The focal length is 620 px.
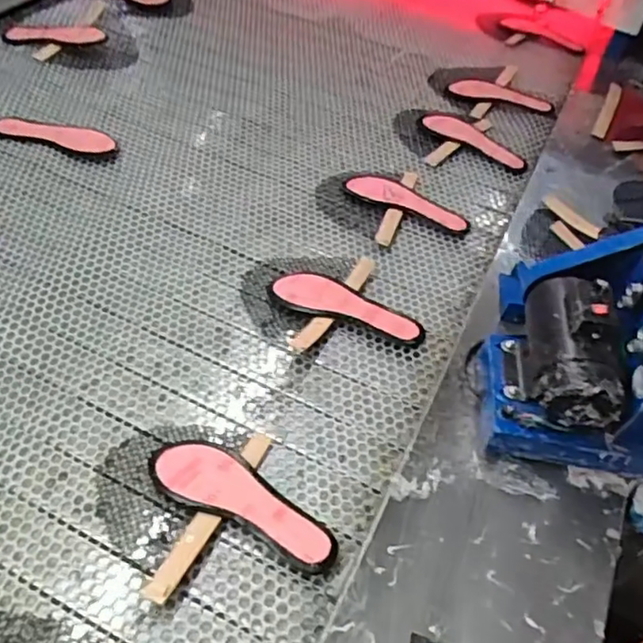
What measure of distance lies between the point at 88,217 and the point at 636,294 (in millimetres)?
785

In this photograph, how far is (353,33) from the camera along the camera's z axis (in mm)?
1457

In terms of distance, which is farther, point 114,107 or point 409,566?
point 114,107

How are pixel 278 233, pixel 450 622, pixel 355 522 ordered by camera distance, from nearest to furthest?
pixel 450 622, pixel 355 522, pixel 278 233

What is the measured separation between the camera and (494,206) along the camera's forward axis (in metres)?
1.085

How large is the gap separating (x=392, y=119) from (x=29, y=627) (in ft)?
3.402

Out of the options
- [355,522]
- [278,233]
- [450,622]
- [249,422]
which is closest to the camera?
[450,622]

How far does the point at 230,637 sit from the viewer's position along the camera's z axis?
2.003ft

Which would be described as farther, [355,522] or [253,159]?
[253,159]

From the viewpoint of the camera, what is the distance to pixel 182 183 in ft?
3.448

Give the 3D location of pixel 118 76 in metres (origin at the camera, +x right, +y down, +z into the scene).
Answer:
(-0.414, -0.500, 1.253)

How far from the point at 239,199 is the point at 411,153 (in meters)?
0.345

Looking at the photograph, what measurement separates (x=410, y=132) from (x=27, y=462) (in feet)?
2.921

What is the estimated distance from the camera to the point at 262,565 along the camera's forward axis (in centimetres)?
65.7

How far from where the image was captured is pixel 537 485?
0.722m

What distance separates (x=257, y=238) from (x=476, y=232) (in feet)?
1.192

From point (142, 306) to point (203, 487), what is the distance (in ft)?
0.980

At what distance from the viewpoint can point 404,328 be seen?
0.862 metres

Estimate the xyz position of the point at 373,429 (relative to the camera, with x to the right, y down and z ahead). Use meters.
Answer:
(0.064, 0.134, 0.766)

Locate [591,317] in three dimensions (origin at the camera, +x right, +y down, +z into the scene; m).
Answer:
(0.281, -0.004, 0.644)

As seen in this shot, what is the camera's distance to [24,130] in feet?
3.586

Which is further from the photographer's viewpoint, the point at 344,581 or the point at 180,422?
the point at 180,422

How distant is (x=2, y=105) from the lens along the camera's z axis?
1.149 meters
